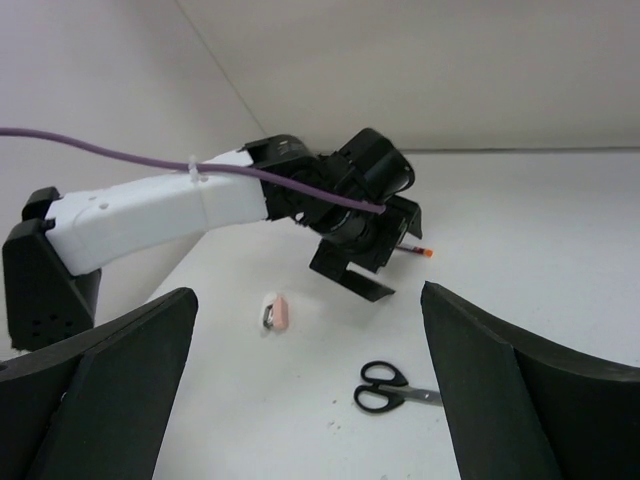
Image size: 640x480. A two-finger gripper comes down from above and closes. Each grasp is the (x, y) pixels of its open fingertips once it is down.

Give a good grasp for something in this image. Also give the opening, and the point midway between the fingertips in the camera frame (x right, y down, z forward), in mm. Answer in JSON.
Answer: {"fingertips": [[262, 332], [290, 298]], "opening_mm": 70, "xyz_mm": [-72, 116, 633]}

